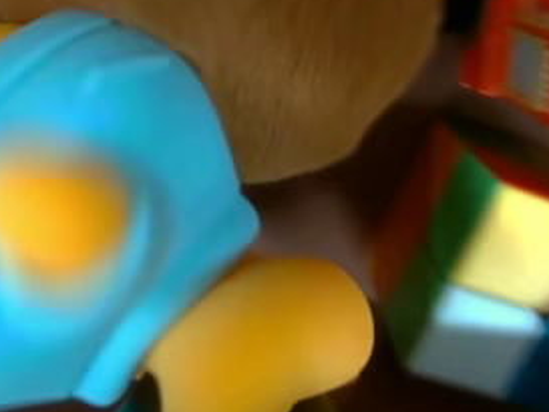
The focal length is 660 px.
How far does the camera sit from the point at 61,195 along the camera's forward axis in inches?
3.03

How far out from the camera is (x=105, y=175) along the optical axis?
79mm

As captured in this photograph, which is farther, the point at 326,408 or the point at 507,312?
the point at 507,312

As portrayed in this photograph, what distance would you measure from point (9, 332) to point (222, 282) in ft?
0.088

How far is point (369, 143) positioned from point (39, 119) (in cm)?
11.8

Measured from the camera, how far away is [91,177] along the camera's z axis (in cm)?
7.9

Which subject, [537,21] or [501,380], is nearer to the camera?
[537,21]

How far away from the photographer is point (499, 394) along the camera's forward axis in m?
0.160

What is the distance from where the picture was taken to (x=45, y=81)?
0.079 m

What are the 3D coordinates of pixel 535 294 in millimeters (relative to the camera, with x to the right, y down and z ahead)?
(57, 19, 149)

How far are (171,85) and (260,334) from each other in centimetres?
3.4

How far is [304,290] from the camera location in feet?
0.282

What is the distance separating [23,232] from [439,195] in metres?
0.112

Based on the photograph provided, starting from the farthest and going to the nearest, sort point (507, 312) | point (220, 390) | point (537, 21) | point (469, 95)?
1. point (469, 95)
2. point (507, 312)
3. point (537, 21)
4. point (220, 390)

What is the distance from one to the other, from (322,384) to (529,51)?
0.237 feet

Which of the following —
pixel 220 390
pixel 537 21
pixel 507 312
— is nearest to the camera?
pixel 220 390

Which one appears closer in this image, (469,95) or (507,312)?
(507,312)

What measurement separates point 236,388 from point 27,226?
0.101 ft

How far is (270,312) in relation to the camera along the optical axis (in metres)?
0.082

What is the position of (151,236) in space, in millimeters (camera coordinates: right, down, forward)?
(-15, 4, 82)

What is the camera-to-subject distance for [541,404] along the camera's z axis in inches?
6.32

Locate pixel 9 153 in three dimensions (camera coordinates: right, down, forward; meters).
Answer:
(-0.032, -0.006, 0.076)

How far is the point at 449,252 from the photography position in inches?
5.91
